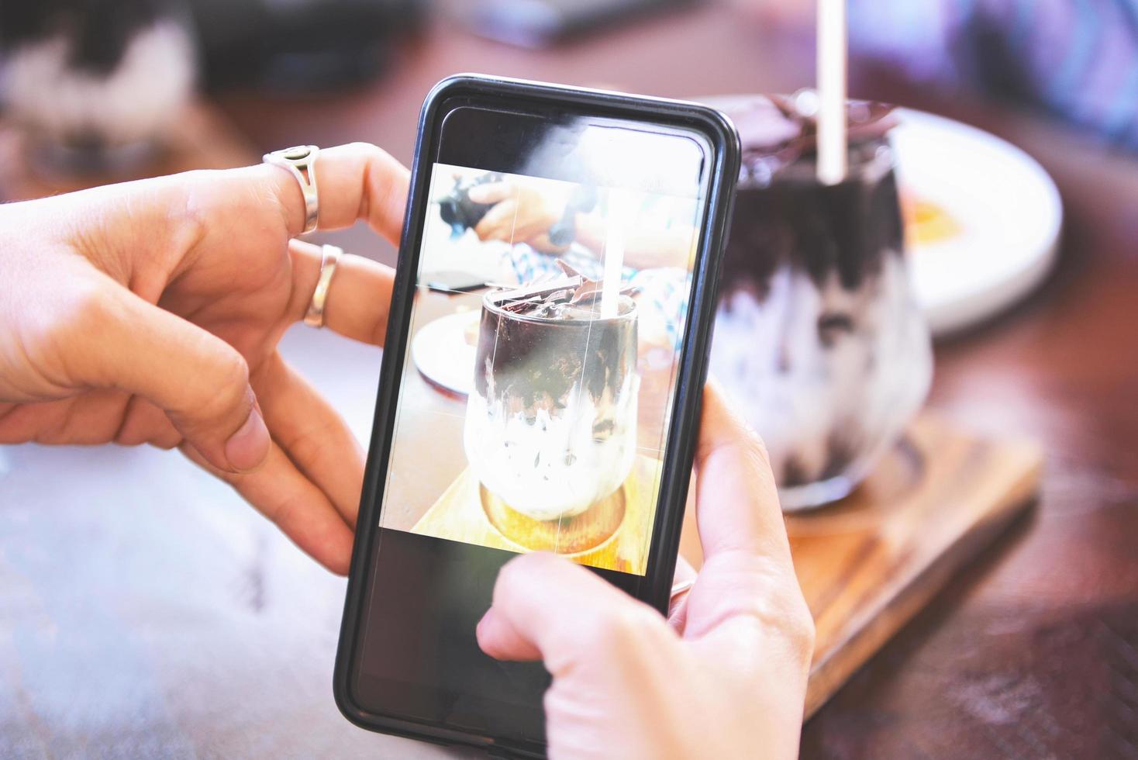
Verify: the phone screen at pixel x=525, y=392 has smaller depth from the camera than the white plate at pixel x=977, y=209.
yes

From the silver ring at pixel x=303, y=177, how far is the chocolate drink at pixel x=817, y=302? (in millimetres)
124mm

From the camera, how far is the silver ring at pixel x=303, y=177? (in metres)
0.332m

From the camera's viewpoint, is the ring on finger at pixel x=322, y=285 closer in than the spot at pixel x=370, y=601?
no

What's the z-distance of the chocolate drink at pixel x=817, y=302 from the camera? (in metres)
0.333m

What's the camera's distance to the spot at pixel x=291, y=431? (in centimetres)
35.5cm

